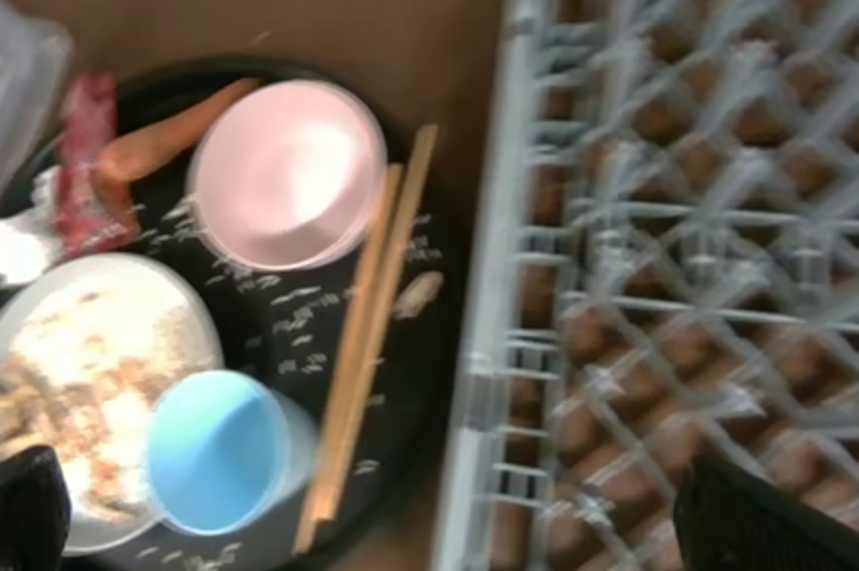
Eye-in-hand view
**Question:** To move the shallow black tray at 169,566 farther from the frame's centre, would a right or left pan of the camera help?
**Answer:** right

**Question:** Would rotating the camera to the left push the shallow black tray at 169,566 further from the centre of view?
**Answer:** no

